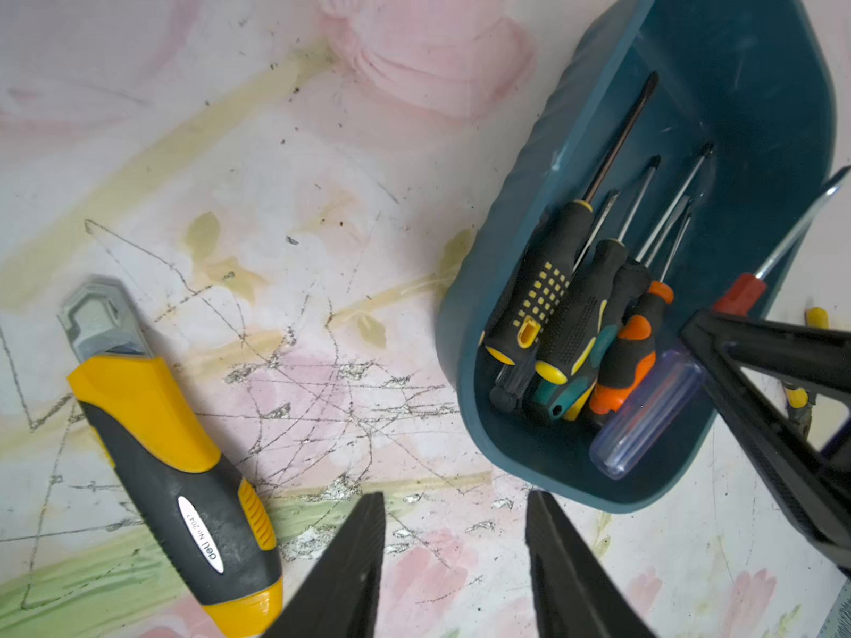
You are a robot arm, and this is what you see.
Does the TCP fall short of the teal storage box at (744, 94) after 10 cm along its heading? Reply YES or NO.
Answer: YES
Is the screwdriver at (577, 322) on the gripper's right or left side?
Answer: Right
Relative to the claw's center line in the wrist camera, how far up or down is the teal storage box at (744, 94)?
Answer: 10.0 cm up
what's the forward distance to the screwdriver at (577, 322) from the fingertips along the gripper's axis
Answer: 9.9 cm
